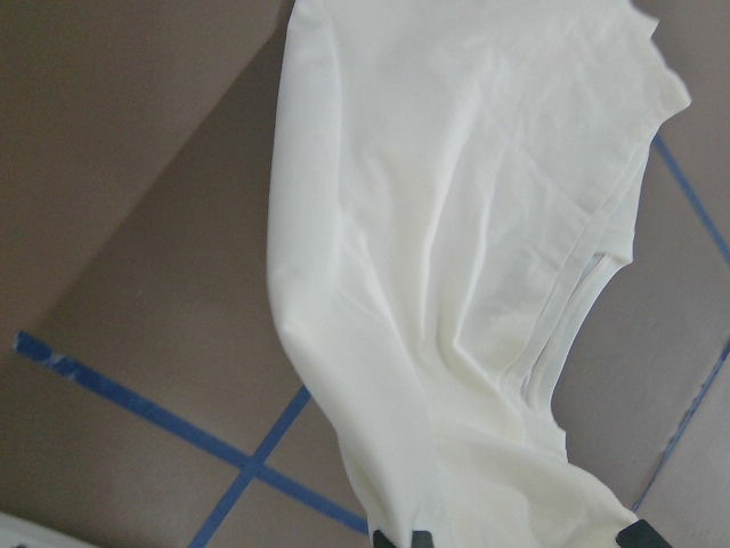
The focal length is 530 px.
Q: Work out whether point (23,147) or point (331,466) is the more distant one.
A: point (331,466)
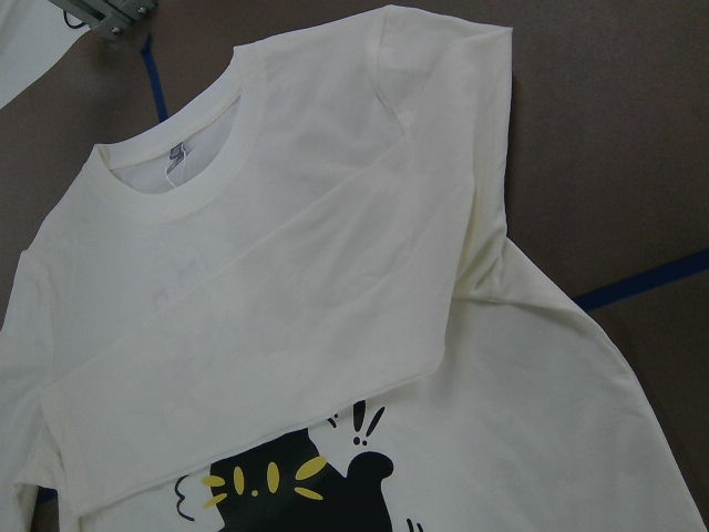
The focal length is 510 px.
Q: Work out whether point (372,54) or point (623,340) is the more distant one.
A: point (372,54)
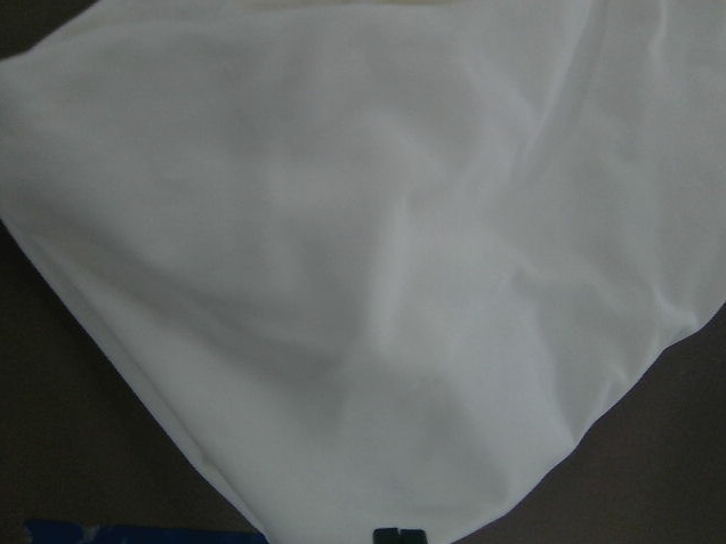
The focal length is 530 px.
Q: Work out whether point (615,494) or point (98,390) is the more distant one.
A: point (615,494)
